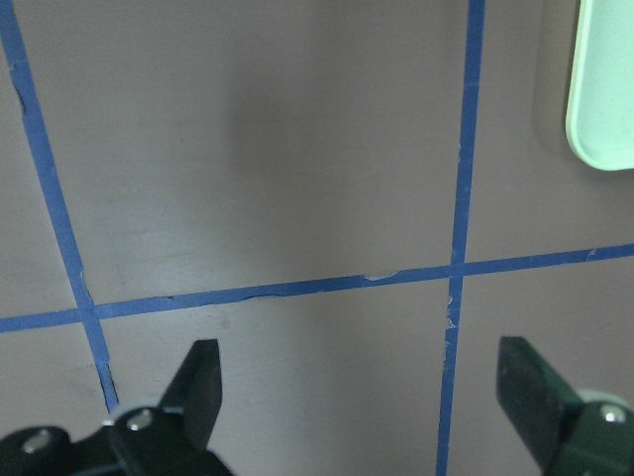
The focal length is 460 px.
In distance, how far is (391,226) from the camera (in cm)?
29.4

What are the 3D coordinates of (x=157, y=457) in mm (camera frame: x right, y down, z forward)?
(-30, 40, 83)

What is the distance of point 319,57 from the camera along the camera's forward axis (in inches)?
9.82

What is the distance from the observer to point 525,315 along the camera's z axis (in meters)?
0.338

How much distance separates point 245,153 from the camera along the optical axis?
26.3 centimetres

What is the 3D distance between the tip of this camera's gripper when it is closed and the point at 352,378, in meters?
0.186

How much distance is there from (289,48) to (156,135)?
86 mm

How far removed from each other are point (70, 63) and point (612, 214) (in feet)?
1.125

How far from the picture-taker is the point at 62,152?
248 millimetres

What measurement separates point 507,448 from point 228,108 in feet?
1.147

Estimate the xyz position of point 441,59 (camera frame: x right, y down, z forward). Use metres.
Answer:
(0.065, -0.099, 0.260)

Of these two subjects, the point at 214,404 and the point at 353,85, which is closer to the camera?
the point at 214,404

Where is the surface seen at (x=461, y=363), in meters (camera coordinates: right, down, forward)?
(0.101, 0.094, 0.345)

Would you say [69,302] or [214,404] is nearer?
[214,404]

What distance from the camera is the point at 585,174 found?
30.1cm

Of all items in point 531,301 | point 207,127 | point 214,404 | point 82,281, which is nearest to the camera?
point 214,404

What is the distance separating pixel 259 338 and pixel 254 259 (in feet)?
0.190

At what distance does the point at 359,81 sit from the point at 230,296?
0.497 ft

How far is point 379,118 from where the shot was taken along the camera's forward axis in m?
0.267

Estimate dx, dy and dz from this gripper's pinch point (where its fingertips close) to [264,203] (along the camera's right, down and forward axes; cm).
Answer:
(-4.7, -5.8, 11.6)

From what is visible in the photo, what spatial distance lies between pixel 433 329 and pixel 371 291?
0.191 feet

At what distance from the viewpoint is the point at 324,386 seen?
0.332 metres

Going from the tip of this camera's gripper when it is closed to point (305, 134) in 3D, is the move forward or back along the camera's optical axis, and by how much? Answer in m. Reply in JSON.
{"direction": "forward", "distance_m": 0.105}

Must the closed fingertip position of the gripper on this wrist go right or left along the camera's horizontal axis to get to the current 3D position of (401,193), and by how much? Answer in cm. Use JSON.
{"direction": "right", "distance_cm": 3.6}

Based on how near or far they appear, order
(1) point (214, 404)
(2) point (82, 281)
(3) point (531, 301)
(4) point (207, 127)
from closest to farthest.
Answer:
1. (1) point (214, 404)
2. (4) point (207, 127)
3. (2) point (82, 281)
4. (3) point (531, 301)

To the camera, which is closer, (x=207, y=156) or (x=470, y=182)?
(x=207, y=156)

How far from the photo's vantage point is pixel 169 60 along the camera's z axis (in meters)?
0.239
